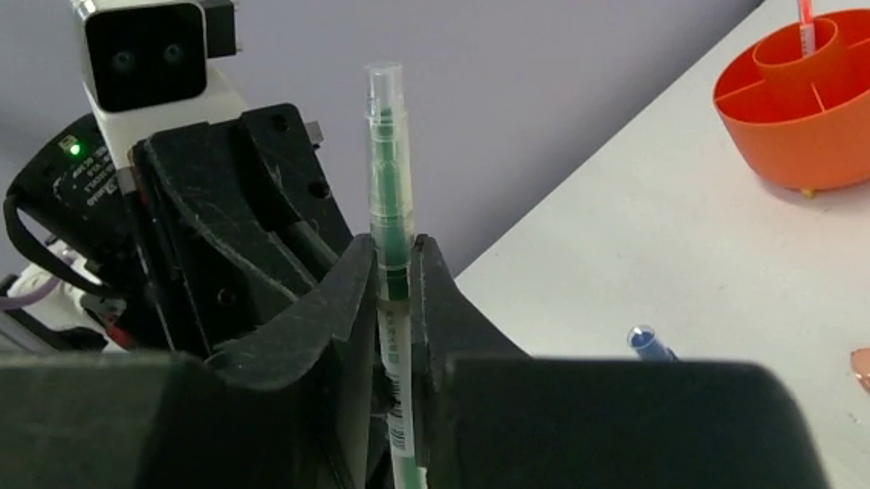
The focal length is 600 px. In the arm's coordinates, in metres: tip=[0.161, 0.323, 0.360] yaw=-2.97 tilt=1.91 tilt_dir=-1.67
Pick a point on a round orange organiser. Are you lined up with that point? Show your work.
Round orange organiser: at (811, 121)
Spot straight below the gripper: below the image
Error right in the image ~ 0.197 m
Error up in the image ~ 0.299 m
Image right, in the arm's axes = (cos(yaw), sin(yaw)) = (cos(-2.97), sin(-2.97)) = (-0.985, -0.171)
Image up, in the arm's axes = (-sin(yaw), cos(yaw)) = (0.171, -0.985)
Move = error right * image right + error up * image up = 0.197 * (-0.985, -0.171) + 0.299 * (0.171, -0.985) = (-0.143, -0.328) m
New position = tip + move = (0.161, 0.323) + (-0.143, -0.328) = (0.018, -0.005) m
Length of the move = sqrt((-0.143)**2 + (-0.328)**2) = 0.358 m
Lined up (within 0.02 m)? 0.358 >= 0.02, so no
